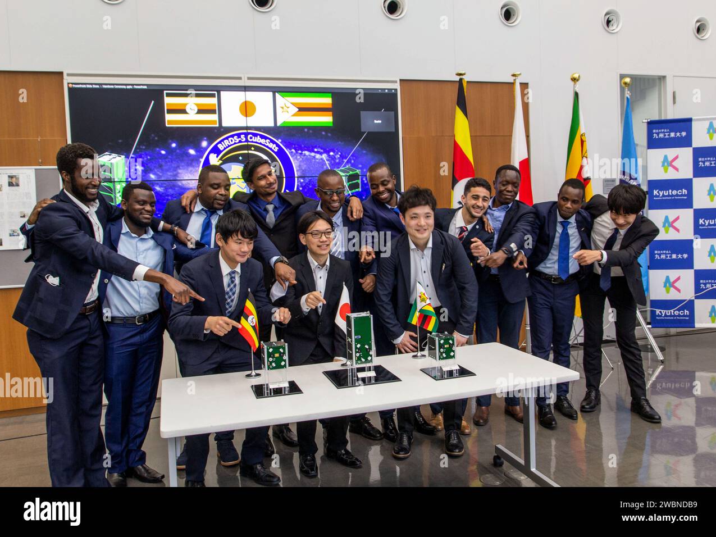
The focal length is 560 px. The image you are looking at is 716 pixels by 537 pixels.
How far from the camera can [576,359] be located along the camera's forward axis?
5.34 meters

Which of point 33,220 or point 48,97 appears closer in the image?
point 33,220

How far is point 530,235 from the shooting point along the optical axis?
3827mm

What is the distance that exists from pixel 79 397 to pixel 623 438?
3.25 m

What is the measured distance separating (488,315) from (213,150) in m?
2.78

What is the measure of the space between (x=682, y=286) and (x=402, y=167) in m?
3.03

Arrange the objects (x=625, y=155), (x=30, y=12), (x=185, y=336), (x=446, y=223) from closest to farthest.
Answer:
1. (x=185, y=336)
2. (x=446, y=223)
3. (x=30, y=12)
4. (x=625, y=155)

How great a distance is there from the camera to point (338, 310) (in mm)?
2971

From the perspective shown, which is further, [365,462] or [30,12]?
[30,12]

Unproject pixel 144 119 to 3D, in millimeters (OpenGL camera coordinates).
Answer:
(-1820, 1267, -4766)

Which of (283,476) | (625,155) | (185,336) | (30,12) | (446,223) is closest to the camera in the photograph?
(185,336)

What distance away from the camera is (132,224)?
10.1 ft

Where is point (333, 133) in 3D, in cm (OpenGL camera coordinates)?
(-23, 126, -523)

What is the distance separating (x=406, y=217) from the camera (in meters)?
3.32

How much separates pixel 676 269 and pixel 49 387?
5481 mm

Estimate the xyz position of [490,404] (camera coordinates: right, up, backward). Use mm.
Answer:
(999, -1022, -4199)

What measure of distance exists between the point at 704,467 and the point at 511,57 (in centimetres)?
430

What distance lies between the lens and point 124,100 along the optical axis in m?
4.72

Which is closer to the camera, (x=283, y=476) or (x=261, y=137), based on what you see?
(x=283, y=476)

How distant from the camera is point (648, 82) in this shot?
21.2 ft

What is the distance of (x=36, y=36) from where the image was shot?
461 cm

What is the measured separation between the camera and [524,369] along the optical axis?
269 cm
